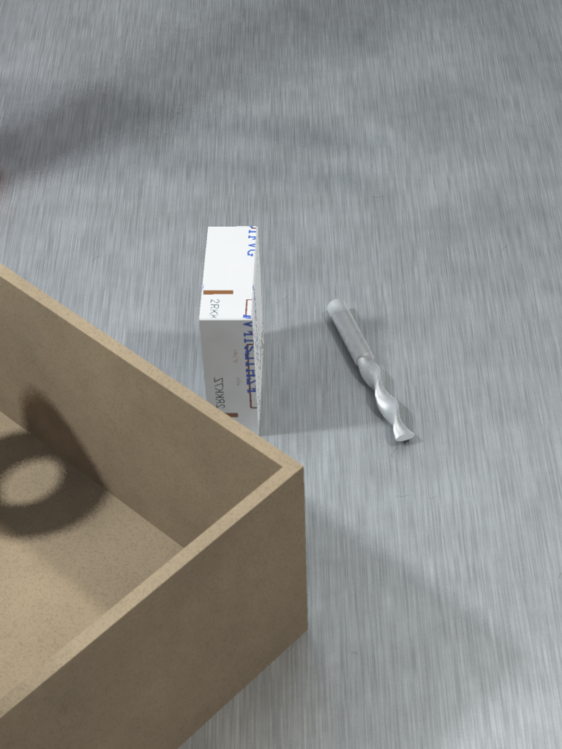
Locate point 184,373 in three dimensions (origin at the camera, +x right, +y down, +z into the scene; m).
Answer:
(-0.055, -0.001, 0.873)

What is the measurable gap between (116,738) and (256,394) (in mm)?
226

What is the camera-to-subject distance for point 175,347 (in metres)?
0.889

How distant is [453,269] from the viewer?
3.055 ft

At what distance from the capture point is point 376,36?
112.0 centimetres

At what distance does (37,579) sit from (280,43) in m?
0.509

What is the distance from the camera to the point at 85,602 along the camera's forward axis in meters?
0.755

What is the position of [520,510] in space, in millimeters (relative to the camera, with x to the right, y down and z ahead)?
(125, 71, 793)

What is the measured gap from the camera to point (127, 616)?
60.8 cm

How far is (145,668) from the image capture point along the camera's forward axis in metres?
0.639

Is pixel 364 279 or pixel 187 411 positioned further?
pixel 364 279

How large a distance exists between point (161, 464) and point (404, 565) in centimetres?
13.5

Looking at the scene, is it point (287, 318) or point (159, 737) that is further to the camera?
point (287, 318)

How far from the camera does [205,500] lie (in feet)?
2.395

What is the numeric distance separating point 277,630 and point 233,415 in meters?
0.148

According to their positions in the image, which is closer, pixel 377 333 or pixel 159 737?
pixel 159 737

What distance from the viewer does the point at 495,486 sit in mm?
806
